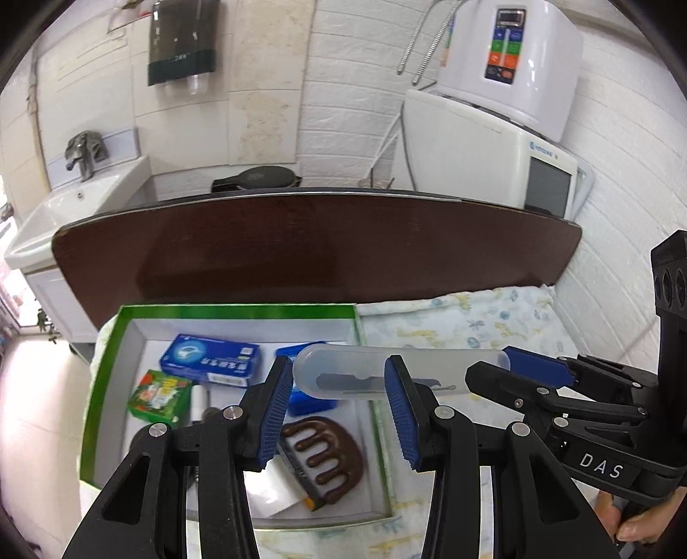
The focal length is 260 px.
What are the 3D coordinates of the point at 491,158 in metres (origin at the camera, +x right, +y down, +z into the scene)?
(0.237, -0.211, 0.330)

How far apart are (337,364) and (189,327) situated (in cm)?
22.0

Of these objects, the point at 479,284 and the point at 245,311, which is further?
the point at 479,284

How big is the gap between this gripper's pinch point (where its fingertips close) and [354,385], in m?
0.016

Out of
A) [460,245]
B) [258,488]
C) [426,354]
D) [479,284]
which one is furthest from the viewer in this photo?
[479,284]

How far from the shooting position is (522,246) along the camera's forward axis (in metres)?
0.319

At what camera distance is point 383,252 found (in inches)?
11.03

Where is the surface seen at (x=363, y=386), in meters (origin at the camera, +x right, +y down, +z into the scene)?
(0.011, 0.045, 0.121)

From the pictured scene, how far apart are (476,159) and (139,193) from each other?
2.537 feet

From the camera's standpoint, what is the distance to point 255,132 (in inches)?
22.56

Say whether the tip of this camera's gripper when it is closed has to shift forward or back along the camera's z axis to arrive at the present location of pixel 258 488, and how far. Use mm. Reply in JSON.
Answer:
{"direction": "forward", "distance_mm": 31}

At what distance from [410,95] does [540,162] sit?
376 millimetres

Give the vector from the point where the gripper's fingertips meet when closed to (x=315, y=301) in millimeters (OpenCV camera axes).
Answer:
(-29, -24, 181)

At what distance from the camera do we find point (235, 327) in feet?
0.879

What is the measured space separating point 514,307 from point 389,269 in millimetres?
256

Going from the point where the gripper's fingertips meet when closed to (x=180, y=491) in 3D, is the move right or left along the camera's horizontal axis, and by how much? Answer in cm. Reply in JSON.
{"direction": "left", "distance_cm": 4.6}

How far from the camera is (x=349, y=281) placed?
0.300m

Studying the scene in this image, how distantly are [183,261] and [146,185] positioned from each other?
563 millimetres

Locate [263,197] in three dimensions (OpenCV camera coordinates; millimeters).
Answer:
(-66, -82, 210)

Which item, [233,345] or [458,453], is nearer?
[458,453]

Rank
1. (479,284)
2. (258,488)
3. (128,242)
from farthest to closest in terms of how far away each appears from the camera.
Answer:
(479,284) → (128,242) → (258,488)

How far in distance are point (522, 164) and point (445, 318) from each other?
0.853ft

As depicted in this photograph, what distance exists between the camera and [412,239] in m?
0.276

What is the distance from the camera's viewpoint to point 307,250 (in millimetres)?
259

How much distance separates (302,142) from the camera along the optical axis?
2.069 ft

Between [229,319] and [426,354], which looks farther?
[229,319]

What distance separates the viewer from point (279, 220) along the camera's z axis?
229 mm
